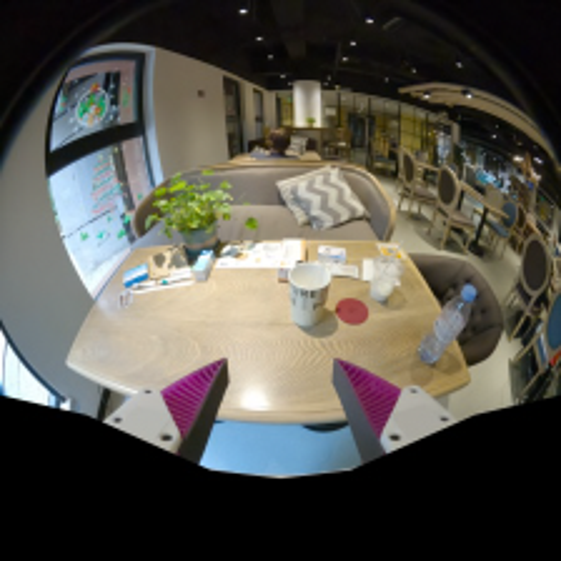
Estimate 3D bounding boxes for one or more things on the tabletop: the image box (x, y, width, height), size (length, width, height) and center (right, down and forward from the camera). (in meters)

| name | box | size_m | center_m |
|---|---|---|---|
| white paper cup | [288, 263, 43, 65] | [0.093, 0.092, 0.131] | [0.064, 0.039, 0.503] |

